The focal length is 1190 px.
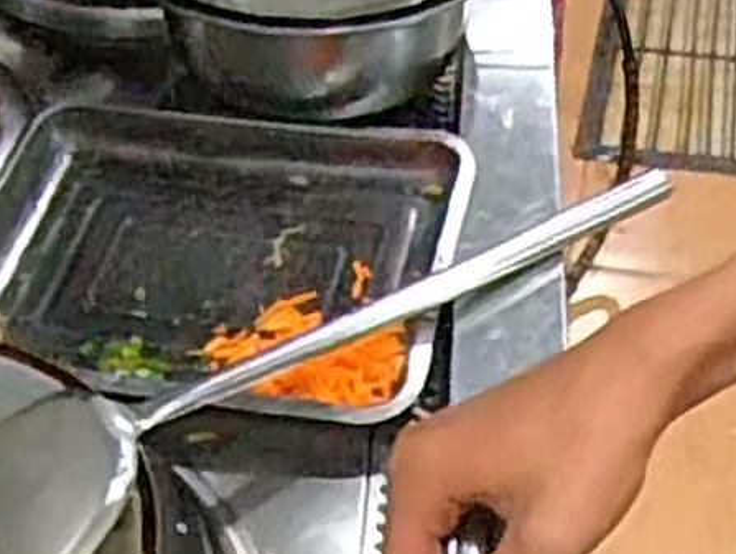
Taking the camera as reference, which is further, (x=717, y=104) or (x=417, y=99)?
(x=717, y=104)

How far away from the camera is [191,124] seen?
2.978 ft

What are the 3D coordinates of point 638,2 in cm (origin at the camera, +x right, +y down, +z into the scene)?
(52.0, -52.8, 228.3)

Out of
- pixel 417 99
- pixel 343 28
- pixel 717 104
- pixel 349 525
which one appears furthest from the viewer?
pixel 717 104

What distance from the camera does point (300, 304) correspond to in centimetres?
81.9

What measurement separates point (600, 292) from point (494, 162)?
95.3 centimetres

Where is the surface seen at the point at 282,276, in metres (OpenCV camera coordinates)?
(-0.061, 0.000, 0.862)

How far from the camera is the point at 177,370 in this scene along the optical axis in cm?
79.0

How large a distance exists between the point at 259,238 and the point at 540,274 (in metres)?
0.212

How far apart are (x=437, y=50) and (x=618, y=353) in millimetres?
573

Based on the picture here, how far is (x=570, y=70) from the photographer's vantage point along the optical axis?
1.914 metres

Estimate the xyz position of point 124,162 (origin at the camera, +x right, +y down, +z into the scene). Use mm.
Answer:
(-180, -84, 905)

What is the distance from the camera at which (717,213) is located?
1912 millimetres

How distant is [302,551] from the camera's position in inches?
27.69

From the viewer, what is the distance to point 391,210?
0.870 m

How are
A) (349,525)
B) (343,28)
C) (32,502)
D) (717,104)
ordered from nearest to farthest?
(32,502), (349,525), (343,28), (717,104)

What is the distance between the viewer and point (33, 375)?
2.243ft

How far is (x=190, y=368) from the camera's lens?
792 mm

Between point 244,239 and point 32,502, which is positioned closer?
point 32,502

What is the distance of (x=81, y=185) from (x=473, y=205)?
0.286m

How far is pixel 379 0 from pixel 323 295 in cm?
26.7

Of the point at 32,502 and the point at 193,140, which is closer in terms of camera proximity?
the point at 32,502

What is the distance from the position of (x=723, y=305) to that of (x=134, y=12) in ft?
2.545
